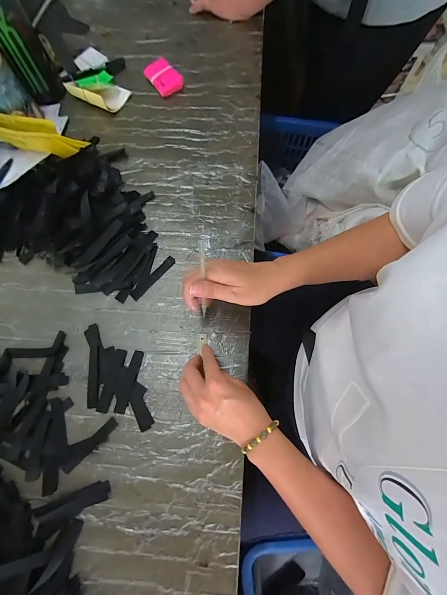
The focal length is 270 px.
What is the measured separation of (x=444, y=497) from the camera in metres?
0.14

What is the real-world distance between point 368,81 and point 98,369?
3.076 feet

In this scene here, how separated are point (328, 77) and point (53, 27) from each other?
2.025 ft

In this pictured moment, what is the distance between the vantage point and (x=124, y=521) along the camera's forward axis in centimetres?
31.0

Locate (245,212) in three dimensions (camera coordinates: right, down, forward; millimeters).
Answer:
(34, -137, 473)

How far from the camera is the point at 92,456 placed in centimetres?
33.9

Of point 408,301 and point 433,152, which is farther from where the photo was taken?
point 433,152

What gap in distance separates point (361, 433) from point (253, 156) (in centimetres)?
47.1

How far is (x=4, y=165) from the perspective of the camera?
0.51 metres

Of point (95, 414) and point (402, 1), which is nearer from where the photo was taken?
point (95, 414)

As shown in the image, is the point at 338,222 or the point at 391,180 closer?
the point at 338,222

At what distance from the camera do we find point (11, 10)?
48.4 centimetres

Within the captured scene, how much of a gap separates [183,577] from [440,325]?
0.39m

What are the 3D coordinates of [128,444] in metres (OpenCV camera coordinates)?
(-0.132, 0.205, 0.344)

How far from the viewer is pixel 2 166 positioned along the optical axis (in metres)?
0.51

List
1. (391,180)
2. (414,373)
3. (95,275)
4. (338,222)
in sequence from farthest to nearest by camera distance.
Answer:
(391,180)
(338,222)
(95,275)
(414,373)

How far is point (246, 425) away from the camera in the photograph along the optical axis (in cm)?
30.2

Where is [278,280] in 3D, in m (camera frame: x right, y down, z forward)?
(0.066, -0.017, 0.343)

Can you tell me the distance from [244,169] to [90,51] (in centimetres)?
39.7

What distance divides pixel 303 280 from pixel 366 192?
1.381ft

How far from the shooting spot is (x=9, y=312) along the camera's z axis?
41.7 centimetres

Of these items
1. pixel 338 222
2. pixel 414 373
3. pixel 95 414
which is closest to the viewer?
pixel 414 373

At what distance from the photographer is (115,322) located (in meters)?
0.41
